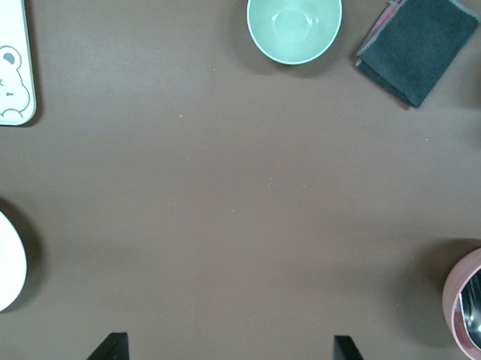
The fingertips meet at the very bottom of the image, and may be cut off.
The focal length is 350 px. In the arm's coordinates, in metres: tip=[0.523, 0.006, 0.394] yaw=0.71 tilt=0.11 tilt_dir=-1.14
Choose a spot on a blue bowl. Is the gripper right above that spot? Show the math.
Blue bowl: pixel (293, 31)
Going straight down, the gripper lands at: (254, 200)
Gap right in the image ~ 0.057 m
Gap up in the image ~ 0.238 m
Image right, in the arm's axes = (cos(yaw), sin(yaw)) = (cos(0.71), sin(0.71)) = (0.758, 0.652)
Image up, in the arm's axes = (-sin(yaw), cos(yaw)) = (-0.652, 0.758)
Move = gap right * image right + gap up * image up = 0.057 * (0.758, 0.652) + 0.238 * (-0.652, 0.758) = (-0.112, 0.218) m
Goal = tip + move = (0.523, 0.006) + (-0.112, 0.218) = (0.411, 0.224) m
Length of the move = sqrt((-0.112)**2 + 0.218**2) = 0.245 m
Lined up (within 0.02 m)? 0.245 >= 0.02, so no
